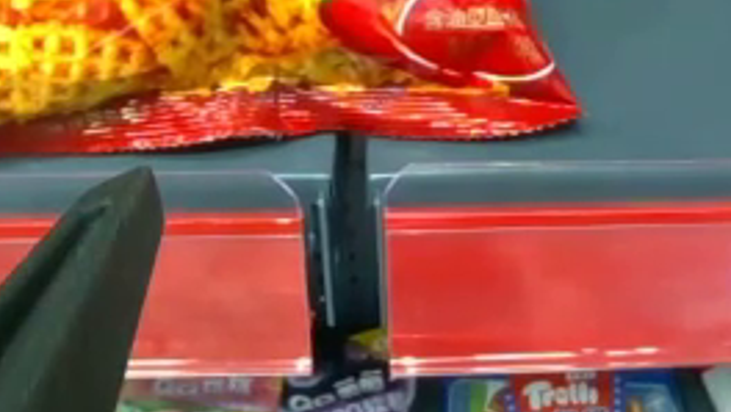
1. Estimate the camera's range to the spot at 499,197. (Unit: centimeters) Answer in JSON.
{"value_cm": 21}
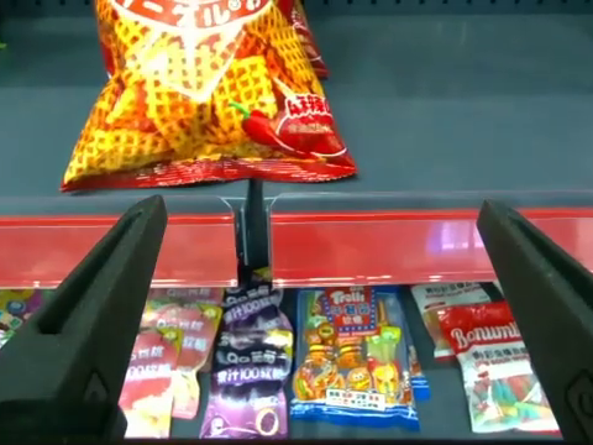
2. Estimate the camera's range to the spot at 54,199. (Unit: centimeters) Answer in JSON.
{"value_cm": 21}
